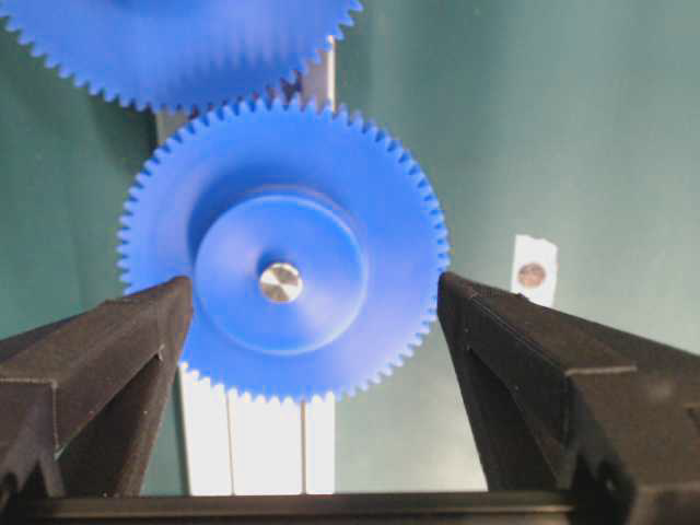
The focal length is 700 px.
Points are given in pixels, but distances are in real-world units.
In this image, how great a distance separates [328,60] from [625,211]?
0.138 meters

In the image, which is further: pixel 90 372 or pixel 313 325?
pixel 313 325

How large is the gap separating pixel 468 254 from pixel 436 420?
0.082 m

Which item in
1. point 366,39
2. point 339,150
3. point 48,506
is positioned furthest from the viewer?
point 366,39

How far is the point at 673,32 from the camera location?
25.5 centimetres

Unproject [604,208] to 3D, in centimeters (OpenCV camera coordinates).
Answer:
(10.8, -2.0, 28.2)

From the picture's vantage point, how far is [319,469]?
0.990 feet

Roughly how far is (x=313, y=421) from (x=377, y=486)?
65mm

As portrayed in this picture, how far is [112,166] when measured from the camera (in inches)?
10.86

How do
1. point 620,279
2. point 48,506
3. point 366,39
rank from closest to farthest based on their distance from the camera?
point 48,506 → point 366,39 → point 620,279

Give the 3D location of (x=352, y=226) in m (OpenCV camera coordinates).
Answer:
(0.004, -0.009, 0.202)

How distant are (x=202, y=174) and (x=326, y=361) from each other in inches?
2.78

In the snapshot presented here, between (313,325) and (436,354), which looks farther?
(436,354)

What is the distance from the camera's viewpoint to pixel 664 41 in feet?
0.842

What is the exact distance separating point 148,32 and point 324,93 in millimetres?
61

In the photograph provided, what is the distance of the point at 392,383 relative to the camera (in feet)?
1.020

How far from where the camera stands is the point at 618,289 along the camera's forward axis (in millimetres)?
295

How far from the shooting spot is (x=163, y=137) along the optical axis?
0.797ft

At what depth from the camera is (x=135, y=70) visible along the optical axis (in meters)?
0.213

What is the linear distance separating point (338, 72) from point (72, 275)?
140 mm

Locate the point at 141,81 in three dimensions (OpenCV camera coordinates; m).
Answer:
(-0.060, -0.054, 0.214)

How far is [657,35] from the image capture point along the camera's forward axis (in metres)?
0.256

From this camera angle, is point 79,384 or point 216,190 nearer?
point 79,384
